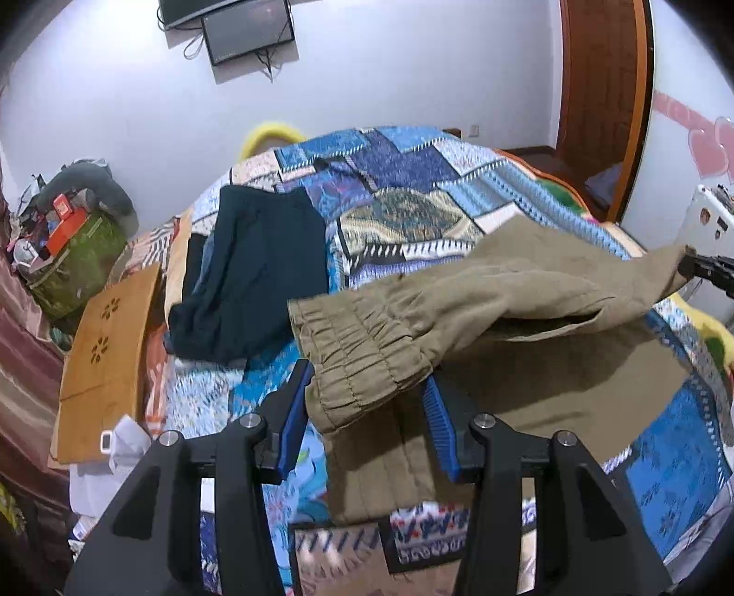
Query: Depth to the spot at 577,146, please. Use m.
Result: 1.481m
Query: Compute the depth of the spot at 418,103 in camera coordinates. Use m.
Result: 1.338m
Query: Tell me the distance between the camera and the spot at 472,91. Use m.
Result: 1.352m
